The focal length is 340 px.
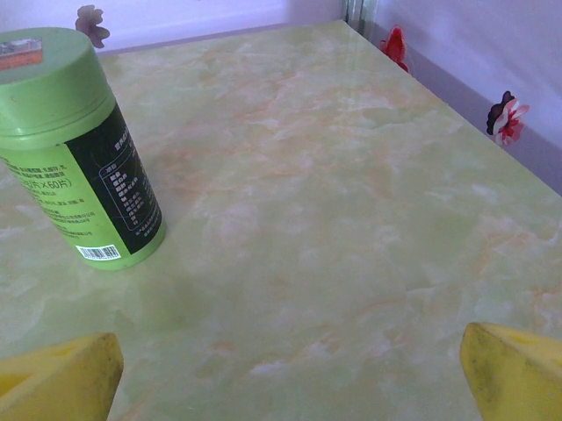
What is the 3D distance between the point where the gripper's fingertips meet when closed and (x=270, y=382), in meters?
0.067

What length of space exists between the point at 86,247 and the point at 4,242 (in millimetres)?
74

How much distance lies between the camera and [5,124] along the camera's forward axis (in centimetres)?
11.5

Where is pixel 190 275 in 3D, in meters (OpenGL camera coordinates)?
(-0.050, -0.035, -0.184)

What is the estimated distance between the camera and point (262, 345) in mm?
159

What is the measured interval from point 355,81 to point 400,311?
234mm

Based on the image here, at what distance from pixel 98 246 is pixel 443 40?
36.6 centimetres

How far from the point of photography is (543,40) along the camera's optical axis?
0.258 m

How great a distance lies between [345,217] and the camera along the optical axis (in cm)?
21.1

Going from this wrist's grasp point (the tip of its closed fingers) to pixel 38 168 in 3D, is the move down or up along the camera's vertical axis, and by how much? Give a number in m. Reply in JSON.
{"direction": "up", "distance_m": 0.053}

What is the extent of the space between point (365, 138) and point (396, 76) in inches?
4.34

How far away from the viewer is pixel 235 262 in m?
0.189

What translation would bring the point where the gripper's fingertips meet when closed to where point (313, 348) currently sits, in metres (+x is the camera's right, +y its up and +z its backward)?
(0.012, -0.027, -0.064)

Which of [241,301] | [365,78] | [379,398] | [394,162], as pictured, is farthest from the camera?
[365,78]

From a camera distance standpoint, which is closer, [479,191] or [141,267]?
[141,267]

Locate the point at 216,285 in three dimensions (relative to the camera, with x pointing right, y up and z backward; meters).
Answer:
(-0.035, -0.039, -0.180)

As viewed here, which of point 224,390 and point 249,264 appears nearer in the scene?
point 224,390

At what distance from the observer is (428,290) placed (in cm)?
17.6

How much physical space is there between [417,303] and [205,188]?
14.7 centimetres

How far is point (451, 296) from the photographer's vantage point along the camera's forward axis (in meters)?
0.174

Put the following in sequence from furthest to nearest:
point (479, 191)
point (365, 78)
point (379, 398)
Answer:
point (365, 78) > point (479, 191) > point (379, 398)

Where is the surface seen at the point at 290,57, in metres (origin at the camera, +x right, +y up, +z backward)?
(0.007, 0.163, -0.362)

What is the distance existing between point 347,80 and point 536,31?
0.150 m

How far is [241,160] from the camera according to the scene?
0.813ft

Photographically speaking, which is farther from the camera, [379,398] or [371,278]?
[371,278]

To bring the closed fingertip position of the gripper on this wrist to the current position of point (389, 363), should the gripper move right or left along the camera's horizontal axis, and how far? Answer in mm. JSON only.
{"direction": "right", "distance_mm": 46}

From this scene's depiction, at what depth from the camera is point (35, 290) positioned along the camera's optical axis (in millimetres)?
178
